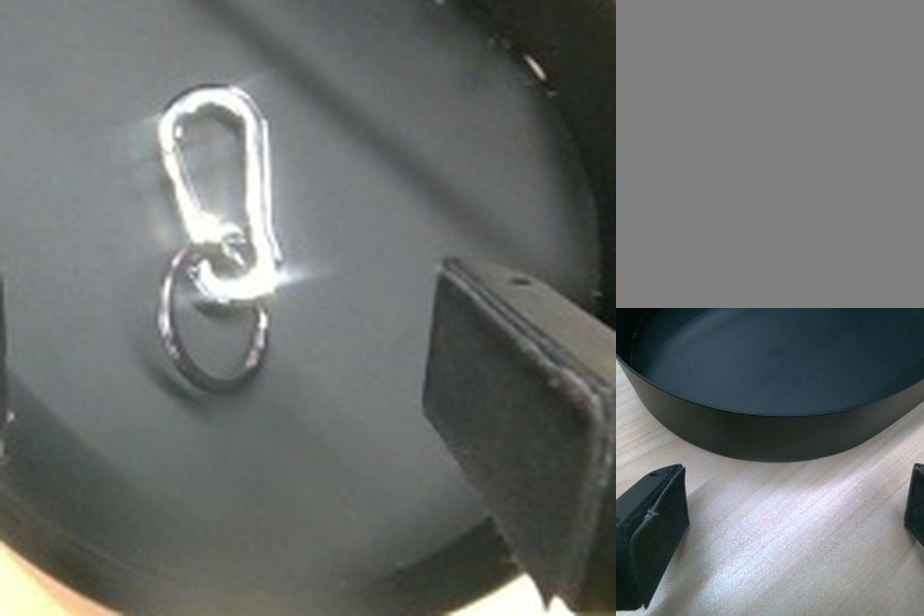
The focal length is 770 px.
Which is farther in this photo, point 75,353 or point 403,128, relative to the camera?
point 403,128

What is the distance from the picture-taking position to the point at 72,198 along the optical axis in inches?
6.20

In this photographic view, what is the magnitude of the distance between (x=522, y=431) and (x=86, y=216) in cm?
10.3

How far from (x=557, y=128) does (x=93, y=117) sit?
0.337 ft

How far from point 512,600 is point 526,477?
8.9 centimetres

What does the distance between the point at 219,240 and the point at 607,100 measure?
8.3cm

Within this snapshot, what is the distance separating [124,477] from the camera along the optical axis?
0.15 meters

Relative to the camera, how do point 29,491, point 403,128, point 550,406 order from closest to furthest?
point 550,406 → point 29,491 → point 403,128

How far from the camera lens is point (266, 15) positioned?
0.565ft

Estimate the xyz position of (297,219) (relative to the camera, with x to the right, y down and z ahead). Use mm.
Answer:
(-3, -19, 167)

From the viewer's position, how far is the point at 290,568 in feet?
0.51

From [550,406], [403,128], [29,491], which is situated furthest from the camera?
[403,128]

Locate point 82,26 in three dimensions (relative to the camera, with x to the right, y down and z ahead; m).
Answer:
(-0.050, -0.063, 0.163)

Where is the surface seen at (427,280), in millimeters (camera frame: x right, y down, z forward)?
(24, -6, 171)

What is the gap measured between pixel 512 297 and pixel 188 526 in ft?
0.29

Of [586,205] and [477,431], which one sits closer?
[477,431]

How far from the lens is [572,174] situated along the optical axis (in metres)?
0.18

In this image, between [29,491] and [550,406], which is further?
[29,491]

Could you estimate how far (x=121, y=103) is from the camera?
0.16 metres

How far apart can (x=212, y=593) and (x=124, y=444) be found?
0.03 m

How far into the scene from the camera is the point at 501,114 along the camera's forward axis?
0.18 meters

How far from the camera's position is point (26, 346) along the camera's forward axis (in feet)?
0.50

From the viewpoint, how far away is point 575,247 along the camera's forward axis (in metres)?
0.18
